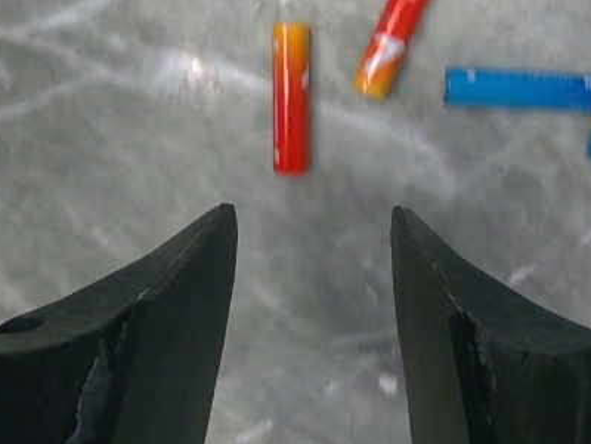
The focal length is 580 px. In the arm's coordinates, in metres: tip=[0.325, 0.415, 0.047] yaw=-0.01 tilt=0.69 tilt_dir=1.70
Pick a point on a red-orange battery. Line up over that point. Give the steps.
Red-orange battery: pixel (384, 55)
Where the gripper would land: (325, 192)
Gap right in the picture ≈ 0.019 m
Gap up in the picture ≈ 0.041 m
Picture right, in the arm's axes = (cos(yaw), sin(yaw)) = (cos(-0.01), sin(-0.01)) = (1.000, -0.010)
Picture up, in the arm's axes = (-sin(yaw), cos(yaw)) = (0.010, 1.000)
Move = gap right × picture right + gap up × picture up = 0.019 × (1.000, -0.010) + 0.041 × (0.010, 1.000) = (0.019, 0.041) m
Goal = tip + move = (0.325, 0.415) + (0.019, 0.041) = (0.344, 0.456) m
Length of the move = √(0.019² + 0.041²) = 0.045 m
Lined up before moving (within 0.02 m)? 0.045 ≥ 0.02, so no
